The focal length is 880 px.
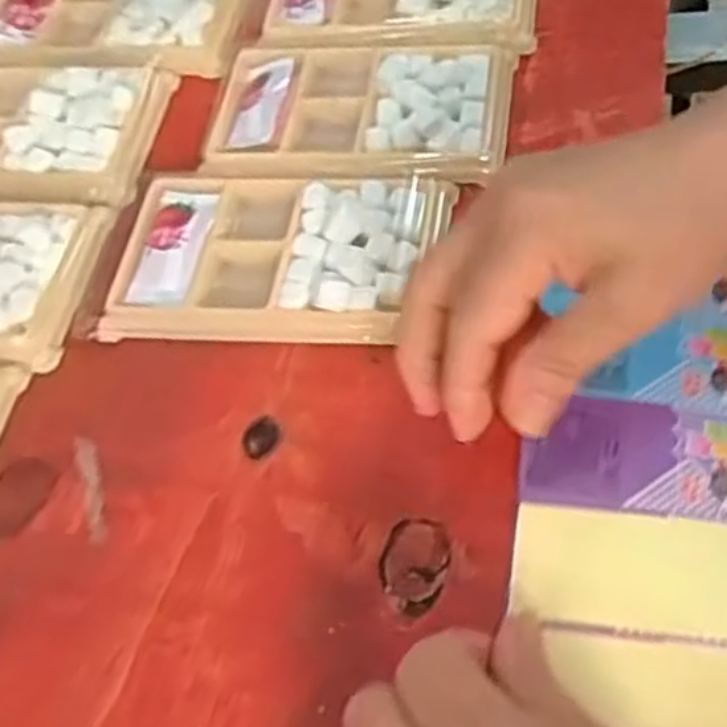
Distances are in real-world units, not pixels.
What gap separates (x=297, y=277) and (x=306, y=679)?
0.150 metres

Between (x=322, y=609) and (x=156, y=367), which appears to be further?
(x=156, y=367)

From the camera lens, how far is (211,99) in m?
0.430

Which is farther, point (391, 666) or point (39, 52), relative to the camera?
point (39, 52)

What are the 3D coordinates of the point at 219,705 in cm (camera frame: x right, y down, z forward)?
(-4.3, 10.8, 30.1)

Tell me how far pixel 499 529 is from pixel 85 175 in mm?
245

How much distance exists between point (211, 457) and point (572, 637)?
0.147 m

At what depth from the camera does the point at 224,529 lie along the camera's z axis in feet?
1.079

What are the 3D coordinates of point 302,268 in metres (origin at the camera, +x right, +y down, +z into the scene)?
(-0.023, -0.039, 0.363)

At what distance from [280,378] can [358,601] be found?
94mm

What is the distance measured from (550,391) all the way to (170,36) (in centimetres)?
28.6

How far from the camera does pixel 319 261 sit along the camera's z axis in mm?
363

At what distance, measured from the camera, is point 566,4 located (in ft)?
1.367

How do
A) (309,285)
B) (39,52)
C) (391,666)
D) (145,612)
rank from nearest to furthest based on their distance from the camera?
(391,666)
(145,612)
(309,285)
(39,52)

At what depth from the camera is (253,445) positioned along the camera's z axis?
1.123ft

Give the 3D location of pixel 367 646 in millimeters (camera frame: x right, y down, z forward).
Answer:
(3, 91, 297)

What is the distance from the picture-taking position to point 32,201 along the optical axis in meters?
0.411

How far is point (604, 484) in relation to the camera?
0.984 feet

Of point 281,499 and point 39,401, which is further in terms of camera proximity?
point 39,401

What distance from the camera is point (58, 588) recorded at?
0.336 m

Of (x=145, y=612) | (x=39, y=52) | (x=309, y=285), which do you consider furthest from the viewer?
(x=39, y=52)

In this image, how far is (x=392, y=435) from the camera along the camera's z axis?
329mm

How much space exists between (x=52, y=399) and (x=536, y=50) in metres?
0.260
